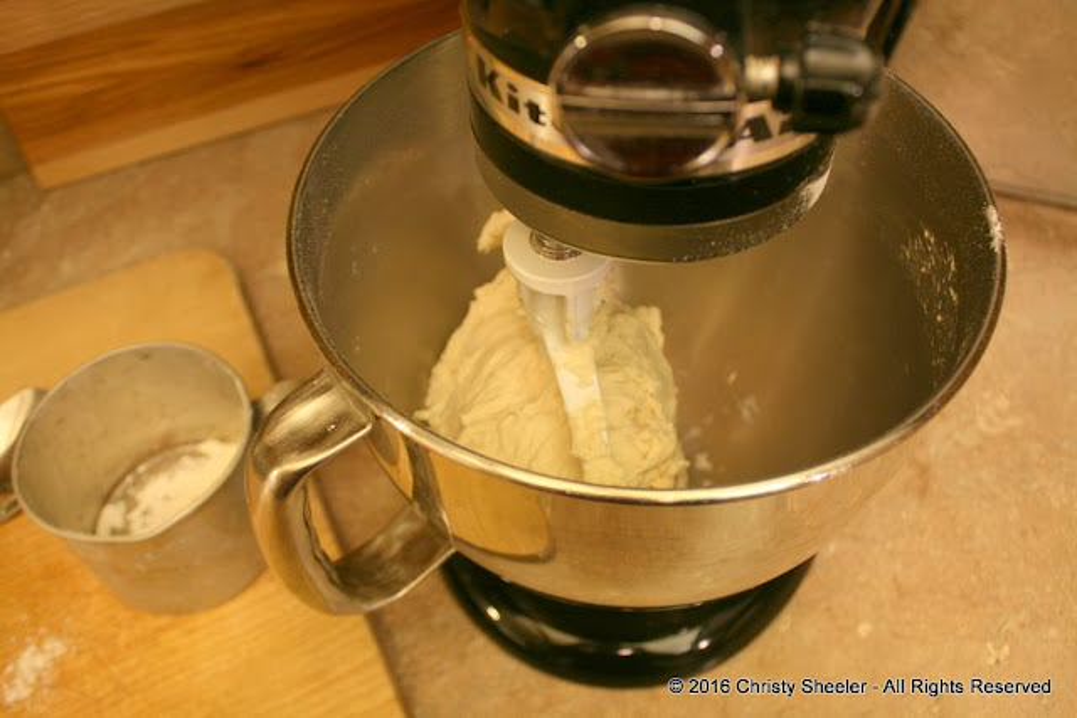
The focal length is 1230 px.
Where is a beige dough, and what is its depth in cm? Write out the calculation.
Pixel: (529, 401)
Opposite edges: (445, 353), (673, 431)
Size in the image = sqrt((673 - 445)**2 + (431 - 353)**2) = 241 px
Actual size ~ 9.6 cm
Depth = focal length * actual size / size in the image = 1230 * 9.6 / 241 = 49.0 cm
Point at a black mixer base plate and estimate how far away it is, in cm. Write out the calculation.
Pixel: (616, 629)
Opposite edges: (468, 612), (758, 633)
Size in the image = sqrt((758 - 468)**2 + (633 - 612)**2) = 291 px
Actual size ~ 11.0 cm
Depth = focal length * actual size / size in the image = 1230 * 11.0 / 291 = 46.5 cm
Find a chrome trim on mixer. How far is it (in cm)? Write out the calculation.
Pixel: (551, 140)
Opposite edges: (473, 93), (803, 147)
Size in the image = sqrt((803 - 473)**2 + (147 - 93)**2) = 334 px
Actual size ~ 8.9 cm
Depth = focal length * actual size / size in the image = 1230 * 8.9 / 334 = 32.8 cm
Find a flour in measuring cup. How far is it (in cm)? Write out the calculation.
Pixel: (164, 486)
Opposite edges: (96, 530), (233, 443)
Size in the image = sqrt((233 - 96)**2 + (530 - 443)**2) = 162 px
Actual size ~ 6.8 cm
Depth = focal length * actual size / size in the image = 1230 * 6.8 / 162 = 51.6 cm
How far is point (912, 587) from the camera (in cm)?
49.1
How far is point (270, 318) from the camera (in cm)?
59.0
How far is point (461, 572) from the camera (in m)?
0.486
